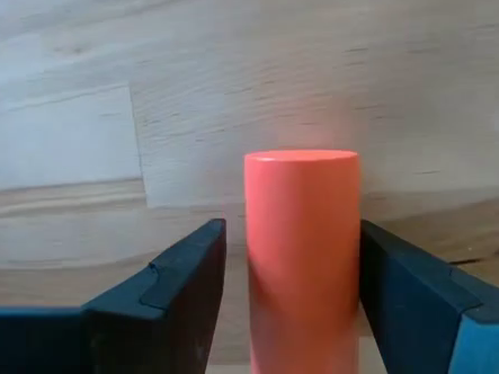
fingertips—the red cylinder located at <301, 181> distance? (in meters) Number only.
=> 0.037
